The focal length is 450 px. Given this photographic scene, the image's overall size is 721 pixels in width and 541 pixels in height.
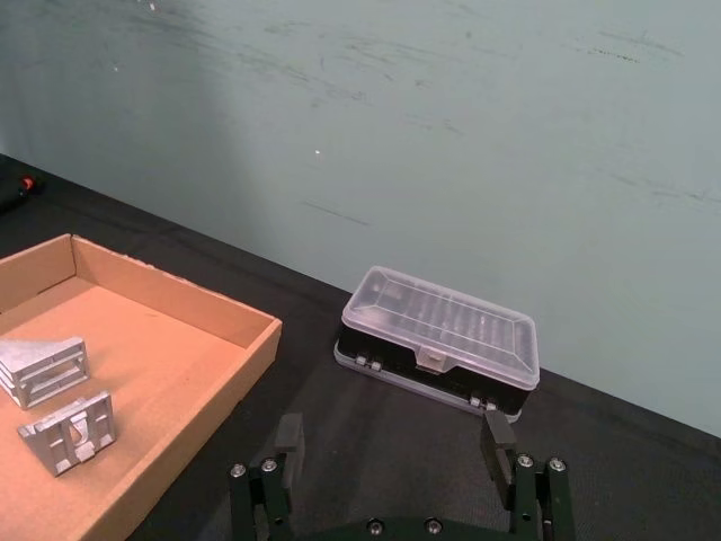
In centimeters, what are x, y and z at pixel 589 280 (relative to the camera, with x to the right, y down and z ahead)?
(33.0, 1.3, 63.2)

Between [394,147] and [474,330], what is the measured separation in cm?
37.5

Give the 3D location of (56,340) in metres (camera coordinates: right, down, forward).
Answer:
(-0.221, 0.051, 0.321)

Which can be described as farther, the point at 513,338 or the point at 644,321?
the point at 644,321

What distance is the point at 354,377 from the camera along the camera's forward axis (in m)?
0.359

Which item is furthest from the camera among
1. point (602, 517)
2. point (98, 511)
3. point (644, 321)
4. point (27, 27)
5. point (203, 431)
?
point (27, 27)

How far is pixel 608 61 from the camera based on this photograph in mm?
519

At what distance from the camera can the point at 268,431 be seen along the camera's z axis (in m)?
0.297

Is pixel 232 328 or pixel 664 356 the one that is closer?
pixel 232 328

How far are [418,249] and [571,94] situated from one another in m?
0.301

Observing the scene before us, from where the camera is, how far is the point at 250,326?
0.348 m

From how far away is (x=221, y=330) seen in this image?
35.9 cm

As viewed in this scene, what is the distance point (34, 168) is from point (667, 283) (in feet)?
2.678

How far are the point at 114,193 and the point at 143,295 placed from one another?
657mm

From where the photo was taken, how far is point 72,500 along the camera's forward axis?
0.232 metres

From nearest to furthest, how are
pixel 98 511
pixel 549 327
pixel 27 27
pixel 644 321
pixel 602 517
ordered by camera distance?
pixel 98 511, pixel 602 517, pixel 644 321, pixel 549 327, pixel 27 27

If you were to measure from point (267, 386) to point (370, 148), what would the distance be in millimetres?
443

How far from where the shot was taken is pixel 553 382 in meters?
0.408

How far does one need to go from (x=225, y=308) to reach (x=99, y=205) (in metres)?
0.262

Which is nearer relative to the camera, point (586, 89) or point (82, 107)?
point (586, 89)

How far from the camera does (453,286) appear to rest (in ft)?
2.355

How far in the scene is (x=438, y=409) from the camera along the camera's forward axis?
34.7 centimetres

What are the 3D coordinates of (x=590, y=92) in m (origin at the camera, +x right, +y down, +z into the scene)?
(0.283, -0.218, 0.538)
